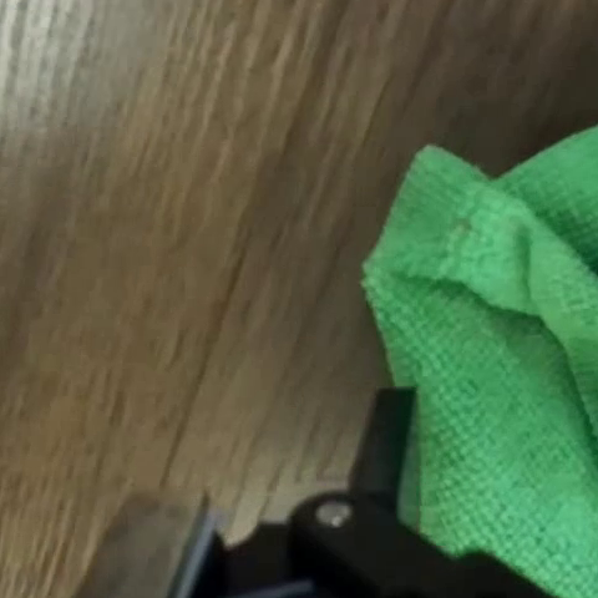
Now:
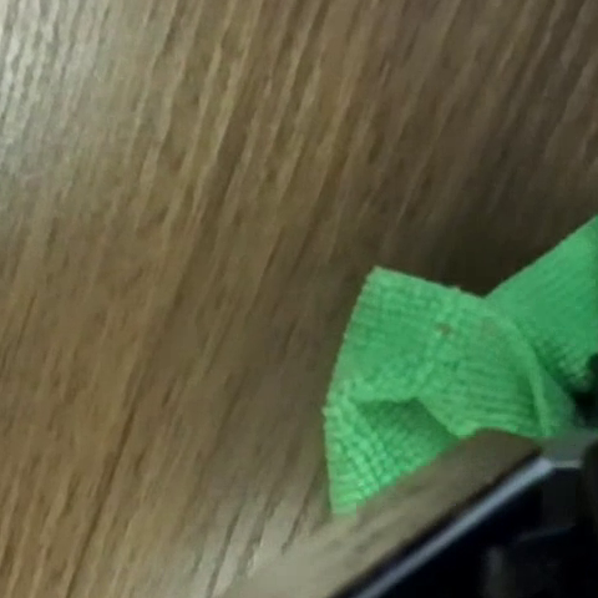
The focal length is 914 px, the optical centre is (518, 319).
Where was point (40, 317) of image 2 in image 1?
[155, 156]
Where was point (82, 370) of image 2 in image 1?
[195, 213]
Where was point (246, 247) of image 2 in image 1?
[356, 86]
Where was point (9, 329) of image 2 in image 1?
[125, 168]
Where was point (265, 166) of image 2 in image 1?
[378, 1]
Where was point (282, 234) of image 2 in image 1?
[391, 73]
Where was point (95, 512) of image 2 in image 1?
[203, 361]
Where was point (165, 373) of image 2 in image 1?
[274, 217]
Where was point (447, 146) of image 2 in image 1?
out of view
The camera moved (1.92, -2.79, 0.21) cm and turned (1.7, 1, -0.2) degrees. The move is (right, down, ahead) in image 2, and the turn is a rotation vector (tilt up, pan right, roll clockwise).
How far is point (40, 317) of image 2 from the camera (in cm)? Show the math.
Same point in image 1: (155, 156)
Lens distortion: small
With the camera's turn undone = (155, 156) rotated by (-1.7, -1, 0.2) degrees = (139, 181)
Shift in y = 181 - 317 = -136 px
Pixels from centre = 181 - 319 = -138 px
Depth = (focal length × move down - pixels from centre × move ahead) / shift = (914 × (-2.79) - (-138) × 0.21) / (-136) = (-2550.06 - (-28.98)) / (-136) = -2521.08 / (-136) = 18.5 cm
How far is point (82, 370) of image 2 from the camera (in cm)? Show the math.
Same point in image 1: (195, 213)
Lens distortion: small
With the camera's turn undone = (195, 213) rotated by (-1.7, -1, 0.2) degrees = (178, 239)
Shift in y = 239 - 370 = -131 px
Pixels from centre = 239 - 319 = -80 px
Depth = (focal length × move down - pixels from centre × move ahead) / shift = (914 × (-2.79) - (-80) × 0.21) / (-131) = (-2550.06 - (-16.8)) / (-131) = -2533.26 / (-131) = 19.3 cm
